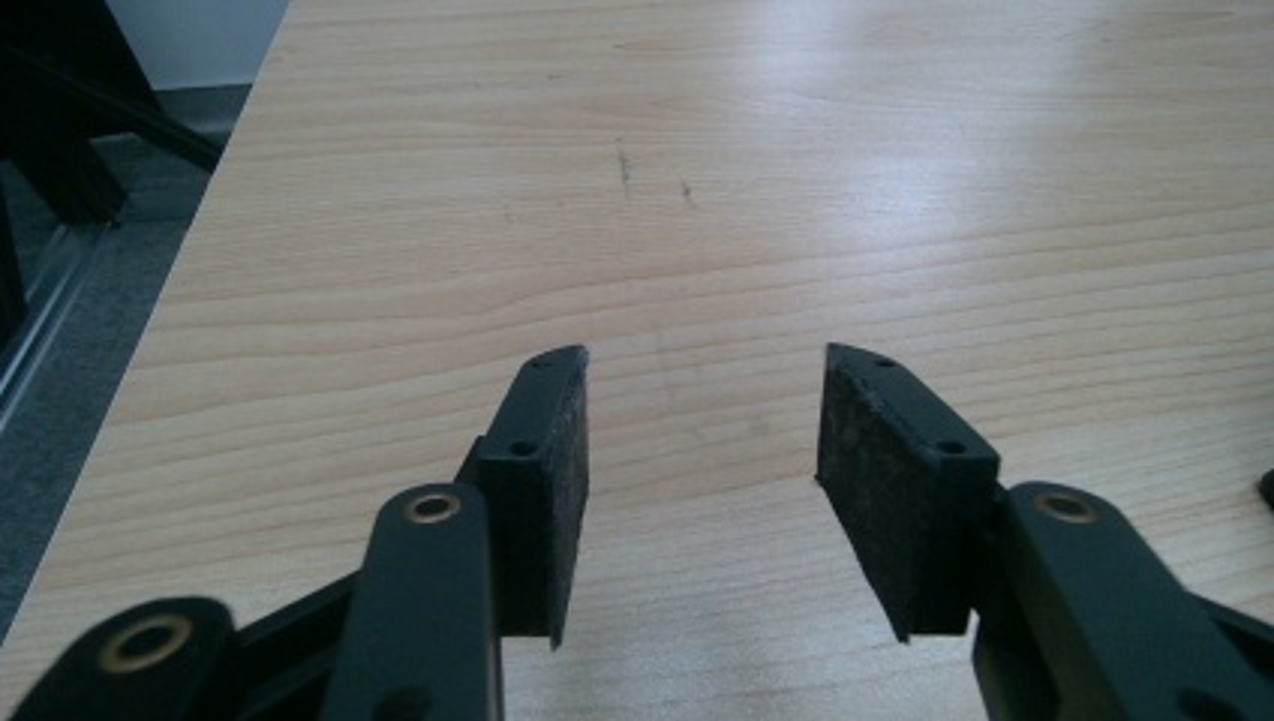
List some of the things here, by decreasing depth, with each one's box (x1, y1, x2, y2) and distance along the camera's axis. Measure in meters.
1. small black object: [15, 345, 589, 721]; 0.074 m
2. small black object: [817, 345, 1274, 718]; 0.066 m

